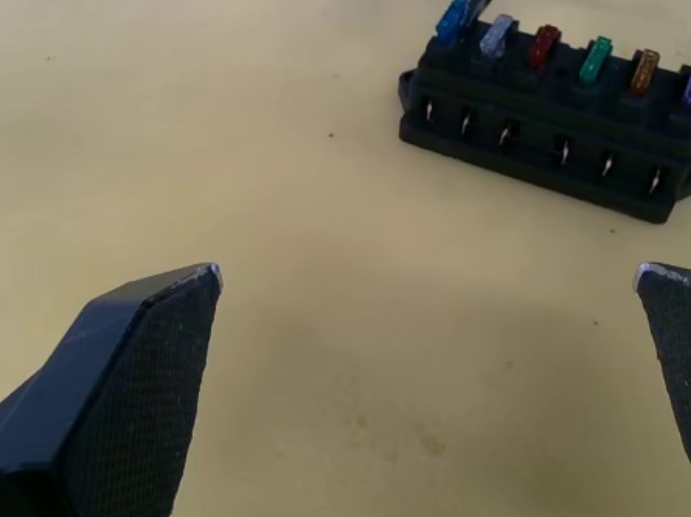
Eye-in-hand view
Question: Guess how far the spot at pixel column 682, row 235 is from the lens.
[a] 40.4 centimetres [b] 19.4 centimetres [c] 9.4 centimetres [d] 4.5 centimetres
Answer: b

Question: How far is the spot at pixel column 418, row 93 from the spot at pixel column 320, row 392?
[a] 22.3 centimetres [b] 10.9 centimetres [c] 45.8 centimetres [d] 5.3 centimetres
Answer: b

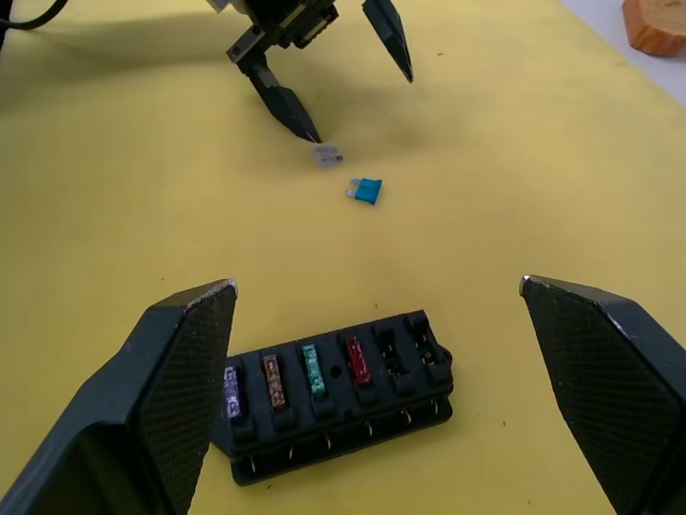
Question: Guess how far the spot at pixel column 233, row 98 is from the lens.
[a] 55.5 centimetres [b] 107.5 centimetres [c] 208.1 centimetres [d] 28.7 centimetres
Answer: d

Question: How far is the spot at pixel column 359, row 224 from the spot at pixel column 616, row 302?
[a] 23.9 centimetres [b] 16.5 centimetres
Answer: b

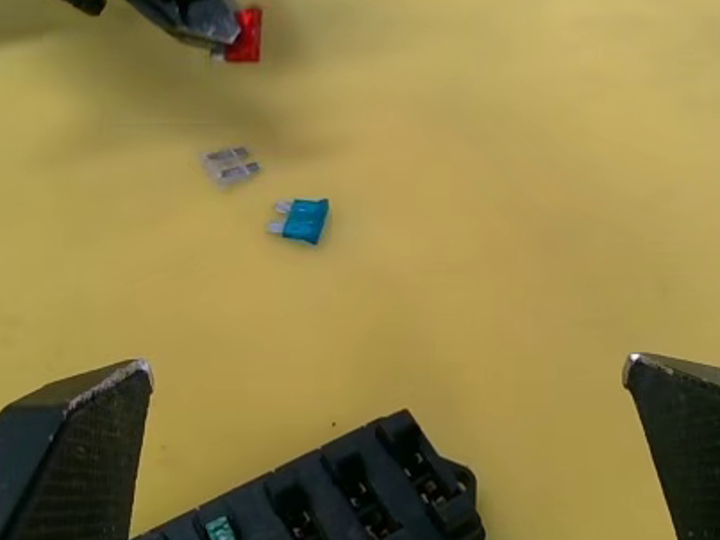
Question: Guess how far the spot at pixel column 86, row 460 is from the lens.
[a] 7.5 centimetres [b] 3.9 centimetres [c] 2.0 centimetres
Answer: a

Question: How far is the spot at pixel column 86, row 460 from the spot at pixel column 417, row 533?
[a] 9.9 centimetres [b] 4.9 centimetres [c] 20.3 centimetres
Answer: a

